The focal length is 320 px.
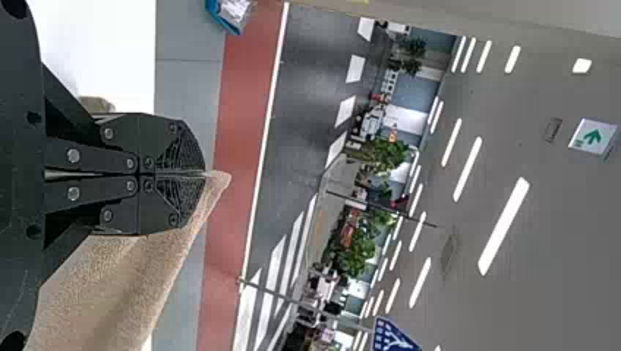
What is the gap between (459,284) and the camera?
15.117 feet

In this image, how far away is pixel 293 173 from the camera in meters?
4.515

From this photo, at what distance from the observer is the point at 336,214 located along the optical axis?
35.417 feet

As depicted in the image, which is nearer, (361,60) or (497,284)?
(497,284)

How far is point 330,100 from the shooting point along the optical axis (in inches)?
213.12

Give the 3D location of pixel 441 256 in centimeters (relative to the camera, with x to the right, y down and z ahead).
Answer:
(243.1, 153.5, 587.0)

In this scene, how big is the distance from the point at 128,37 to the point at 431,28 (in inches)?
88.80

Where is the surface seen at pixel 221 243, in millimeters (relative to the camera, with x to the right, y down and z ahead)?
(-810, 633, 2889)

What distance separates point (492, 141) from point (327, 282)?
16.254ft

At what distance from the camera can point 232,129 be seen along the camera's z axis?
7.942 feet

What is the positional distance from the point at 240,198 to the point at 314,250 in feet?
19.335

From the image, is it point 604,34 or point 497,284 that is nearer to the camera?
point 604,34

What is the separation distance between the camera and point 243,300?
3992 millimetres

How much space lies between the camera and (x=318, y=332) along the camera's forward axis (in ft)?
31.282

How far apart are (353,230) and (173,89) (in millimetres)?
11232

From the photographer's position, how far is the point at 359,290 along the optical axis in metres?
15.227

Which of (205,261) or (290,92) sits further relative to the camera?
(290,92)
